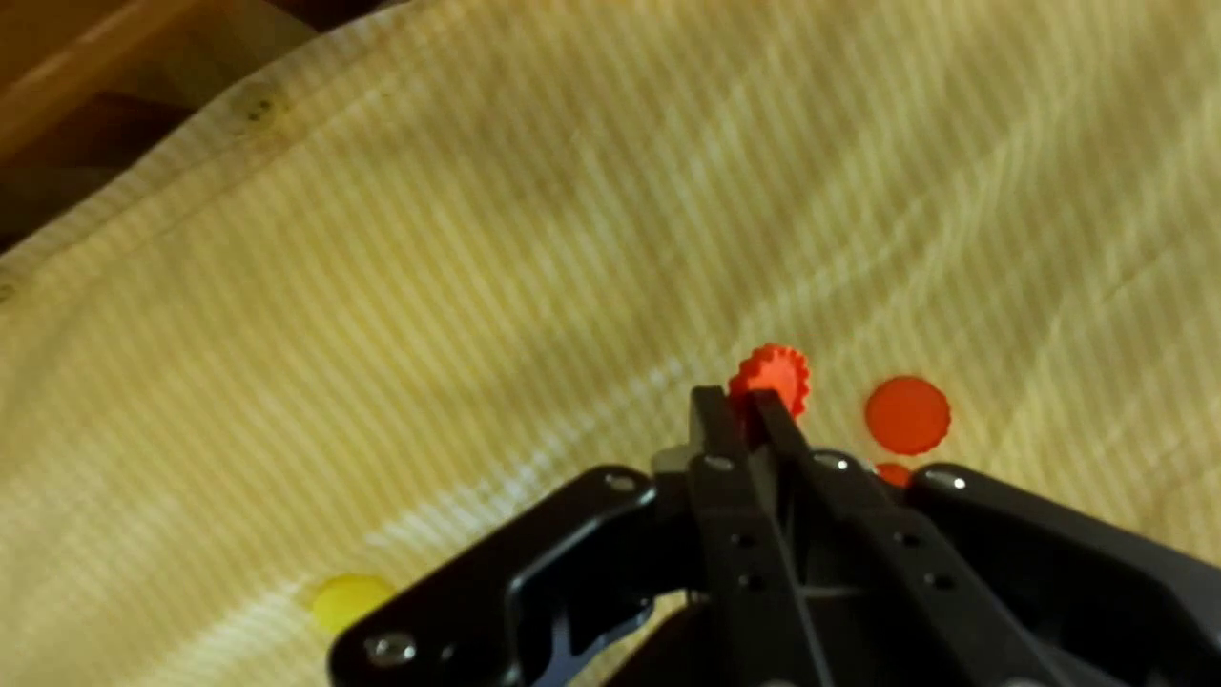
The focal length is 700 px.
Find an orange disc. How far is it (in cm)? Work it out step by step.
Location: (904, 406)
Edge pixels: (879, 386), (937, 444)
Apparent size = √((937 − 879)² + (444 − 386)²) = 82 px
Real size ≈ 3.4 cm
Depth = focal length × real size / apparent size = 700 × 3.4 / 82 = 29.0 cm
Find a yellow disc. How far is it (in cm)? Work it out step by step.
Location: (354, 594)
Edge pixels: (316, 619), (377, 577)
Apparent size = √((377 − 316)² + (619 − 577)²) = 74 px
Real size ≈ 3.0 cm
Depth = focal length × real size / apparent size = 700 × 3.0 / 74 = 28.4 cm
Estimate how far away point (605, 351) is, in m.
0.262
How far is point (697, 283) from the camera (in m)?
0.257
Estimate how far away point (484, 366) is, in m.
0.260
